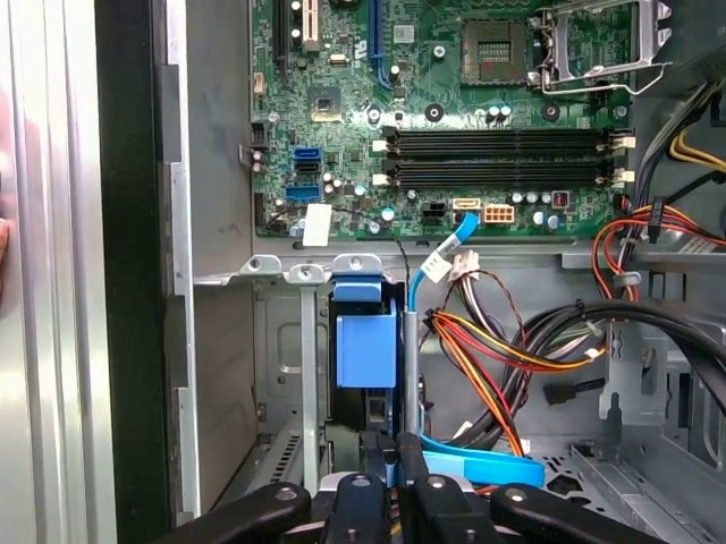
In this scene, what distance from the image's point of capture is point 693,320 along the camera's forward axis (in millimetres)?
230

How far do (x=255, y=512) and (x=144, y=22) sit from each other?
14.6 centimetres

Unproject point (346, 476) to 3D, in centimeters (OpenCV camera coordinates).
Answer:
(-0.4, 5.3, 11.8)

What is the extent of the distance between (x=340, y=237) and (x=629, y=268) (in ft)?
0.60

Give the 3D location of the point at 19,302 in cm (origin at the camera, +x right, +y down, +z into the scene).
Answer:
(-25.5, 1.8, 32.9)

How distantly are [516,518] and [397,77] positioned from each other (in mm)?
265

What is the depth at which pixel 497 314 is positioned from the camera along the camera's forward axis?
1.004ft

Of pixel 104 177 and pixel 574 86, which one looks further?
pixel 574 86

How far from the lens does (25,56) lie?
318mm

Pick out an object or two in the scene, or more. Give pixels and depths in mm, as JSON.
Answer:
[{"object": "disk", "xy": [365, 346], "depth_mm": 159}]

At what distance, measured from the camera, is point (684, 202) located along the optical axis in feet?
0.97

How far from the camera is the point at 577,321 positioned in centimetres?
25.9

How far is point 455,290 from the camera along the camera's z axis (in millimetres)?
303

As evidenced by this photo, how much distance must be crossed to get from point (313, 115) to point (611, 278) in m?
0.22

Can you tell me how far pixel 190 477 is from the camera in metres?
0.15

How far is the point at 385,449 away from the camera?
0.15 meters

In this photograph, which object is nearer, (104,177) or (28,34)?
(104,177)

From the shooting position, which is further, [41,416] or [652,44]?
[41,416]
